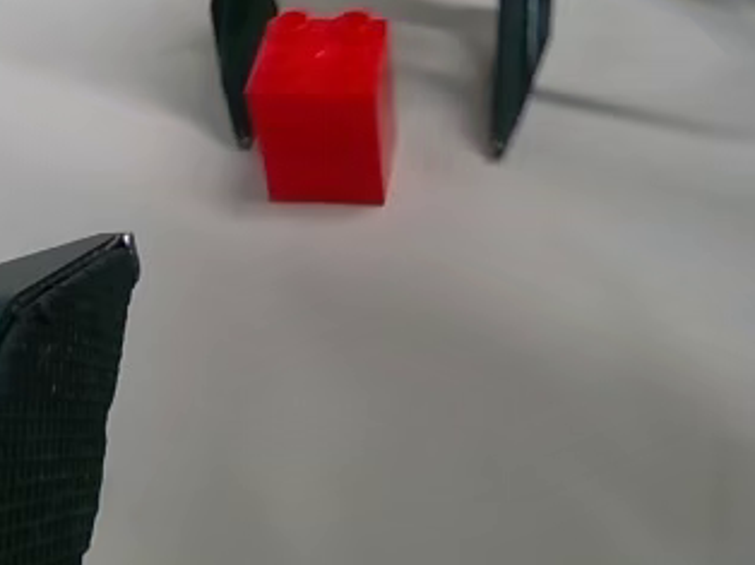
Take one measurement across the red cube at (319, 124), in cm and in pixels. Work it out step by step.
True size ≈ 4.5 cm
Edges: (319, 20), (319, 200)
Apparent size = 200 − 20 = 180 px
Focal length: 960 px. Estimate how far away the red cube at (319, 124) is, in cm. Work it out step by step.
Depth = focal length × true size / apparent size = 960 × 4.5 / 180 = 24.0 cm
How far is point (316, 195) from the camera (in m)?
0.242
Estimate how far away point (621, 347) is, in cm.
20.4
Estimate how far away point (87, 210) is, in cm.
24.5
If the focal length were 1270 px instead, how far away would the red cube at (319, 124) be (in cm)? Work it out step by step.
Depth = focal length × true size / apparent size = 1270 × 4.5 / 180 = 31.8 cm
